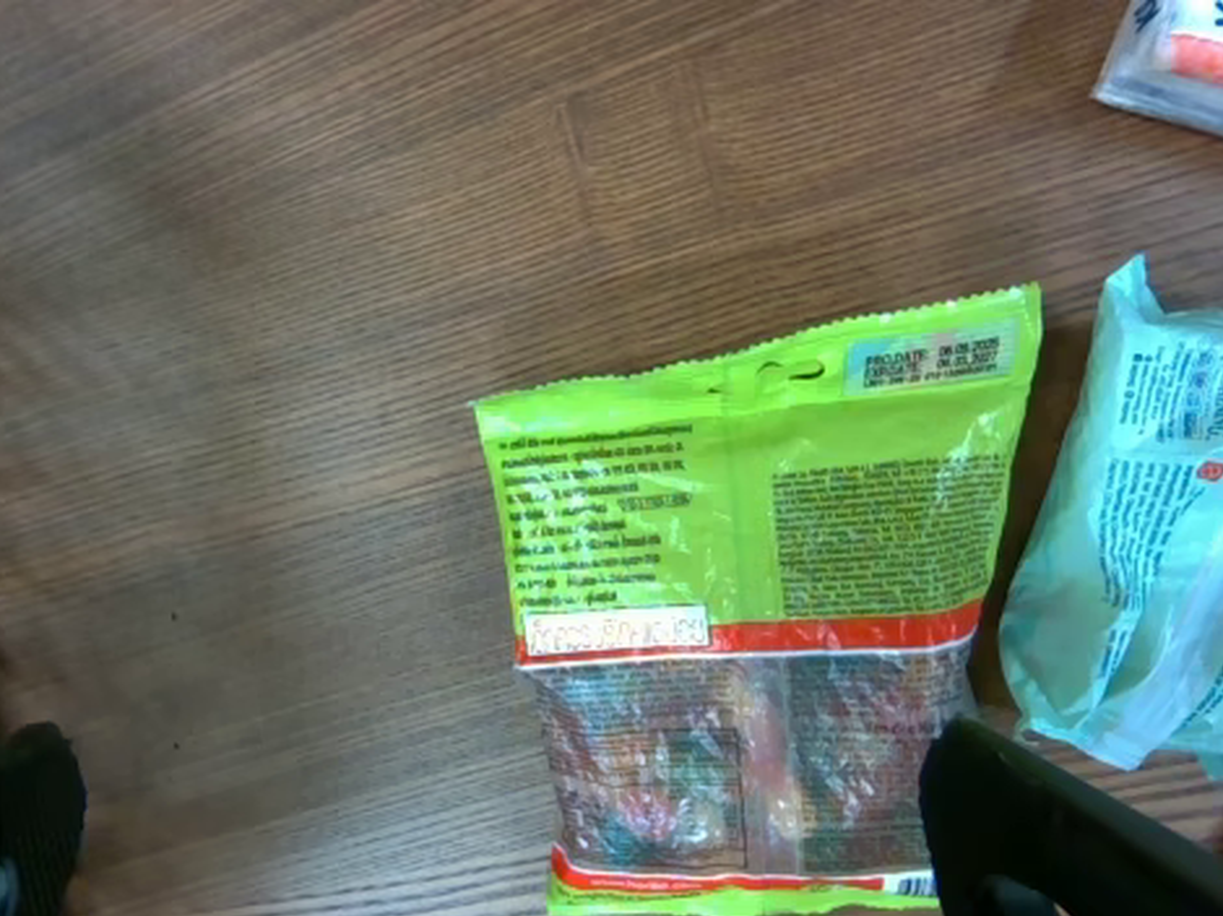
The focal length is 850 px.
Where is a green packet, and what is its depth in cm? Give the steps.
Position in the image: (750, 495)
Endpoints: (519, 664), (982, 595)
Span in pixels = √((982 - 519)² + (664 - 595)²) = 468 px
True span ≈ 12.2 cm
Distance from the camera = focal length · true span / span in pixels = 850 · 12.2 / 468 = 22.2 cm
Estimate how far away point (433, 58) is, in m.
0.242
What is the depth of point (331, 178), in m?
0.250
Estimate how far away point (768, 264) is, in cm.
23.8
